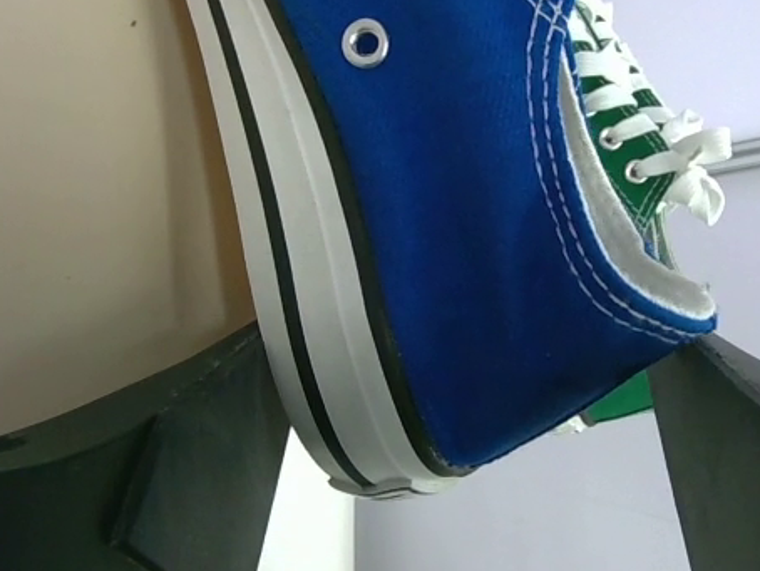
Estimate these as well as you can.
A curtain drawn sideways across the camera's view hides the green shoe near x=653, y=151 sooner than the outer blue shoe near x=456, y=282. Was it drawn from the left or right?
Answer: right
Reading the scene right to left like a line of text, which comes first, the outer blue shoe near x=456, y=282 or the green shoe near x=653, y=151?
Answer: the green shoe
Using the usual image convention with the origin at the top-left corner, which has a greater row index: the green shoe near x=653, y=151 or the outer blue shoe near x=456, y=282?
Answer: the outer blue shoe
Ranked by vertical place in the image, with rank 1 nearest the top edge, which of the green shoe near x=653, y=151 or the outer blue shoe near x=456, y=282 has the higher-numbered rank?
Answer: the outer blue shoe
